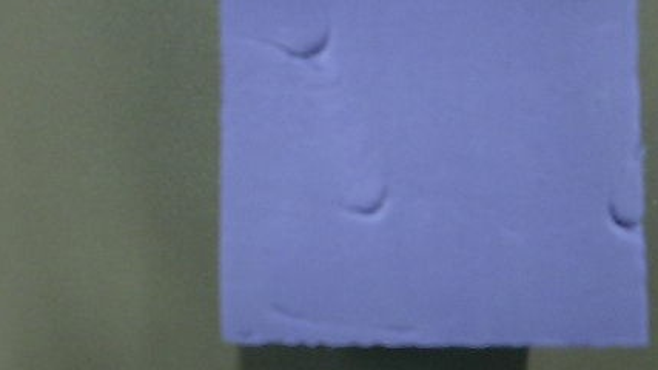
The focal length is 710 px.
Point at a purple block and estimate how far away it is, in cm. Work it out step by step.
Location: (430, 141)
Endpoints: (221, 140), (640, 140)
Size in pixels = 640 − 221 = 419 px
Physical size ≈ 6.0 cm
Distance = focal length × physical size ÷ size in pixels = 710 × 6.0 ÷ 419 = 10.2 cm
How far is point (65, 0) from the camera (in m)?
0.166
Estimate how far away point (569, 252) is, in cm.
10.1
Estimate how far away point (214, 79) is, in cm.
16.5
